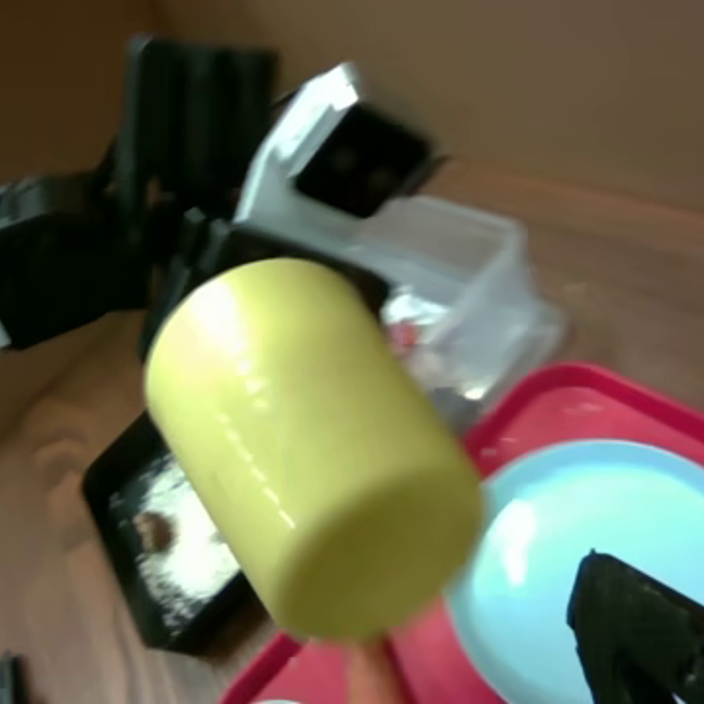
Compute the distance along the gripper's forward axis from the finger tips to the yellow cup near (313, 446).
1.8 inches.

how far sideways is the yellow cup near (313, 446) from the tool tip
Right: 0.4 inches.

